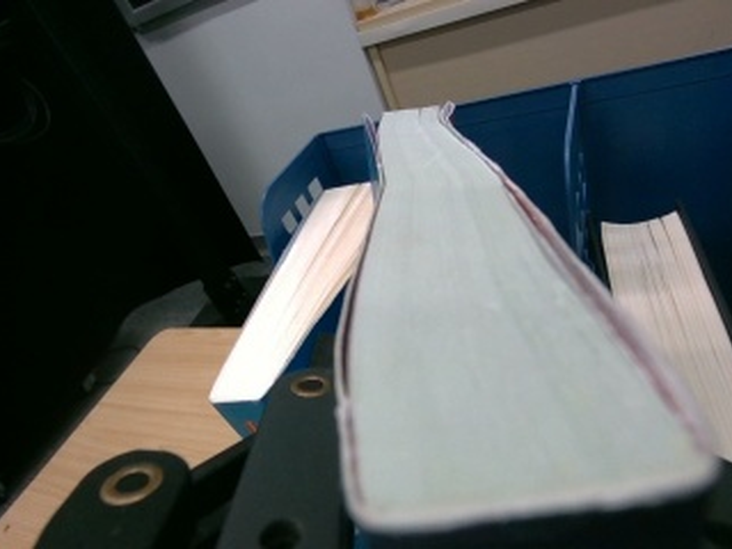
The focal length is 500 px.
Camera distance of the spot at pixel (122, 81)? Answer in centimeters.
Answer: 144.0 centimeters
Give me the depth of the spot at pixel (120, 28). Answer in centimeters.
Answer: 140.5 centimeters
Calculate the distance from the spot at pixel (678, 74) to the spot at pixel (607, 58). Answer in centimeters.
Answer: 115.0 centimeters
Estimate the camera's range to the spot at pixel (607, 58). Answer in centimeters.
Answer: 119.9 centimeters
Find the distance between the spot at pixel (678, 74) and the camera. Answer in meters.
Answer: 0.235 meters
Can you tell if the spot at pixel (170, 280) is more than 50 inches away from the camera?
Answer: Yes
